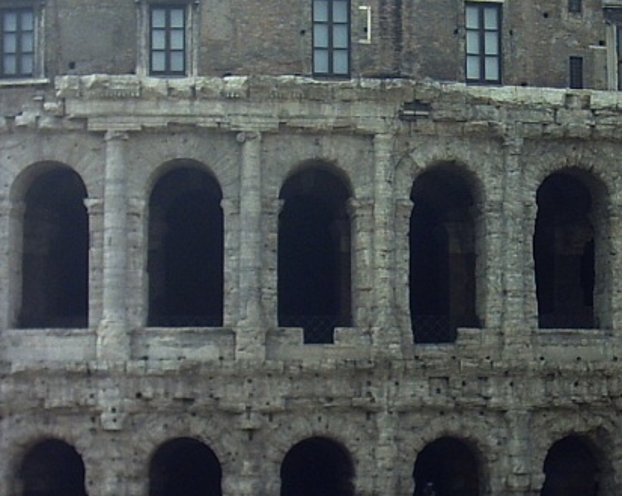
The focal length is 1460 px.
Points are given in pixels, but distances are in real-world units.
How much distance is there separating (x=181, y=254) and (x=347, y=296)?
4.02 m

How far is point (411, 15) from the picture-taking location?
103ft

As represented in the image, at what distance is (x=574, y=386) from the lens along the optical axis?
30.1 meters

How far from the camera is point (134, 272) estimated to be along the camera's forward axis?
30.0 metres

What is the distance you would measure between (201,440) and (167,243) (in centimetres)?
531

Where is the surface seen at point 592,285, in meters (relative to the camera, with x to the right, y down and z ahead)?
(6.65, 0.87, 34.18)

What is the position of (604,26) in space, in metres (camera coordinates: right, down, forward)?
(6.48, -4.89, 32.27)

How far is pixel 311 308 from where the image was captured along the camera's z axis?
1316 inches

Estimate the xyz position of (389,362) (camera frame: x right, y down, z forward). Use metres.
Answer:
(1.58, 2.31, 29.46)

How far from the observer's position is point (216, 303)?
3335 cm

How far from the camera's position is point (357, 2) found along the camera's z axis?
3142cm

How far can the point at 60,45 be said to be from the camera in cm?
3135

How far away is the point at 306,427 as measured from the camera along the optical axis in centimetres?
2935

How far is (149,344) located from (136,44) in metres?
6.36

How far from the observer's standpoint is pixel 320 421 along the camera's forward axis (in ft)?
96.5

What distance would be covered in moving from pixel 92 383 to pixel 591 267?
12075 millimetres

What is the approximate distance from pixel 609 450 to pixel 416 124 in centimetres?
798

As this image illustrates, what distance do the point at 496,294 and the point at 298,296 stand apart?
5.29m
